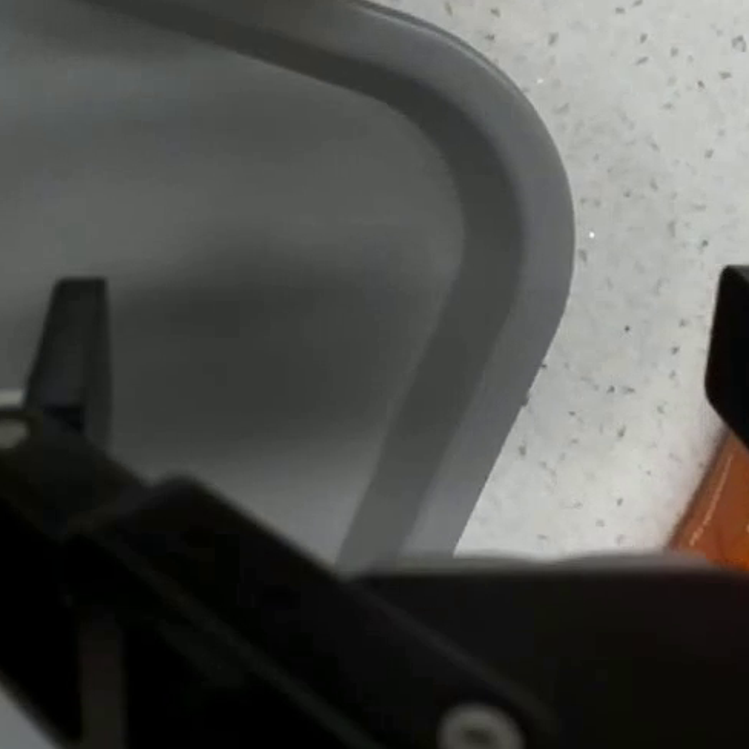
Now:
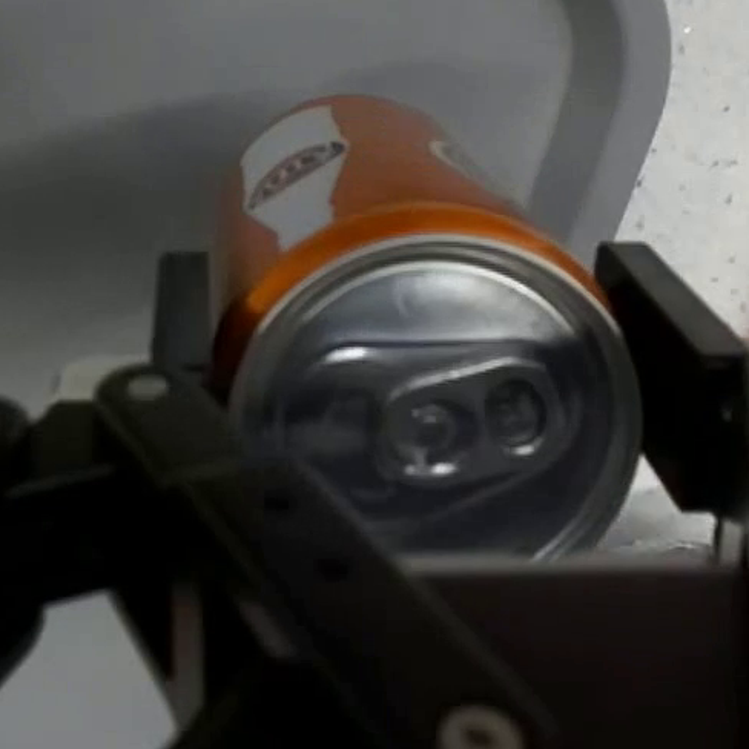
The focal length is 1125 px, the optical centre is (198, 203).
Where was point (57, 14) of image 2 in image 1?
out of view
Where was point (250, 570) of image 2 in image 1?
on the gripper
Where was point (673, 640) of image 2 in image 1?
on the gripper
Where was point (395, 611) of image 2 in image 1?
on the gripper
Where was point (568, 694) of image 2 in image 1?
on the gripper
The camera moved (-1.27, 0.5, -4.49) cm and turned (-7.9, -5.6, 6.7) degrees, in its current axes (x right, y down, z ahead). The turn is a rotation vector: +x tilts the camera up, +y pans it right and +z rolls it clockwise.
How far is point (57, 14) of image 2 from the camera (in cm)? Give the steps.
Same point in image 1: out of view, so can't triangulate
Estimated depth ~ 29.3 cm
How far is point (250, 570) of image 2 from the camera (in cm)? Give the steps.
Same point in image 1: it moves with the camera, so can't triangulate
Estimated depth ~ 8.8 cm
